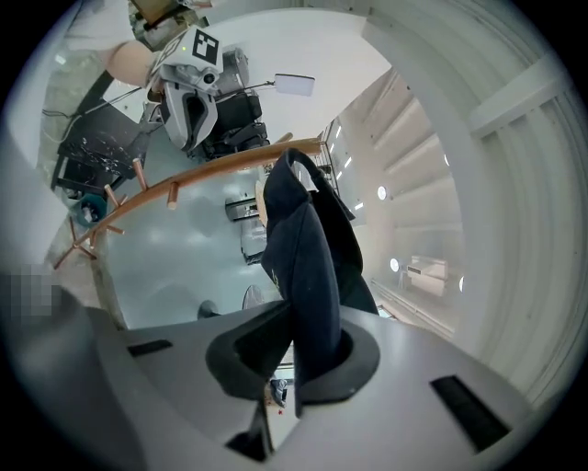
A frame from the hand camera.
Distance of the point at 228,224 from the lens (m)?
Estimated at 2.783 m.
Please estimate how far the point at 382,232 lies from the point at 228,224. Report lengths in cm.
Close to 650.5 cm.
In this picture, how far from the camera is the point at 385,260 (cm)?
Looks like 588.6 cm.
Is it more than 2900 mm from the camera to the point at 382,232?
Yes.
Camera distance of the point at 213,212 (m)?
2.290 m from the camera.
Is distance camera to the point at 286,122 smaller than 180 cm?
No.
